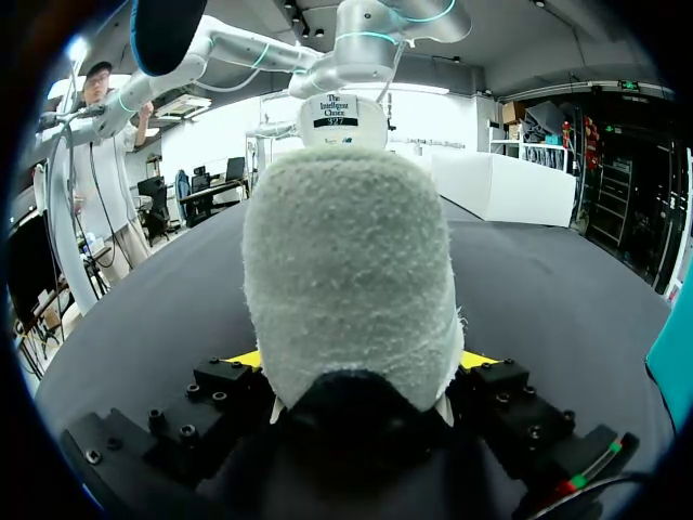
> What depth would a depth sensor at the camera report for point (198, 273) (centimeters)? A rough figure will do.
about 24 cm
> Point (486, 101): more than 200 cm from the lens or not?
yes
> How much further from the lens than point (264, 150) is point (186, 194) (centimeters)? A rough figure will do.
about 36 cm
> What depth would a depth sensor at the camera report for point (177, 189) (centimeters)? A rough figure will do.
about 202 cm
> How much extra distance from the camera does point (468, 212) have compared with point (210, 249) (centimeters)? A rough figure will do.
about 16 cm
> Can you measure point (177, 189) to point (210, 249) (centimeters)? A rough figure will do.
about 285 cm
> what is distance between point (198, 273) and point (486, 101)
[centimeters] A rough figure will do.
about 562 cm
